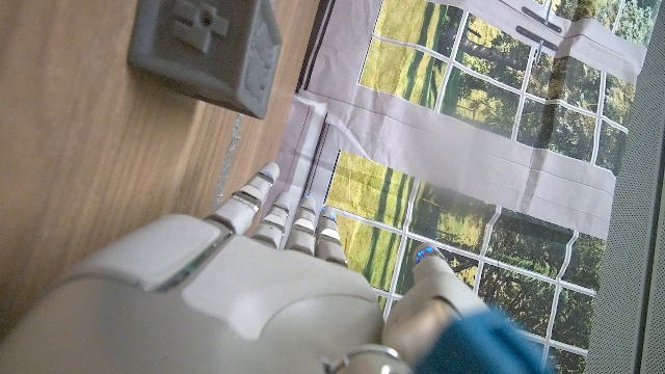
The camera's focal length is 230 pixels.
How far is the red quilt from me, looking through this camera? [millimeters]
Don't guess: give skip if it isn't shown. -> skip
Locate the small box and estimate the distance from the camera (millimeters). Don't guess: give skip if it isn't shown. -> (208, 47), 112 millimetres
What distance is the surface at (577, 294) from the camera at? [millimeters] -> approx. 555 millimetres
